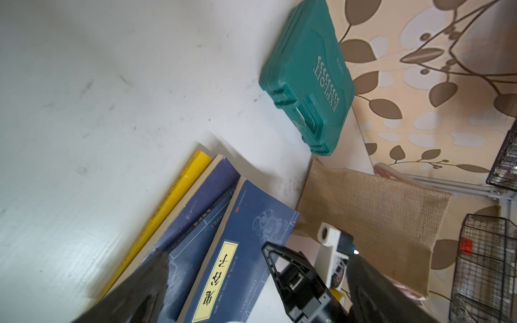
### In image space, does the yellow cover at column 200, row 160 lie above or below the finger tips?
Above

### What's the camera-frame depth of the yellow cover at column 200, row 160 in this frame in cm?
24.1 cm

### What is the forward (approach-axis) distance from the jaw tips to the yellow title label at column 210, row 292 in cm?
7.5 cm

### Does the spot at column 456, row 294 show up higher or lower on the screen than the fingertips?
Lower

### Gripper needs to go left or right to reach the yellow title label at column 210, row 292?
Left

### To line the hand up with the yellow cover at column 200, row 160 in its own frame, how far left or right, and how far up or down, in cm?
Left 7.7 cm and down 2.0 cm

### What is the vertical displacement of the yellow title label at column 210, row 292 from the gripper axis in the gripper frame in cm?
Down 16.0 cm

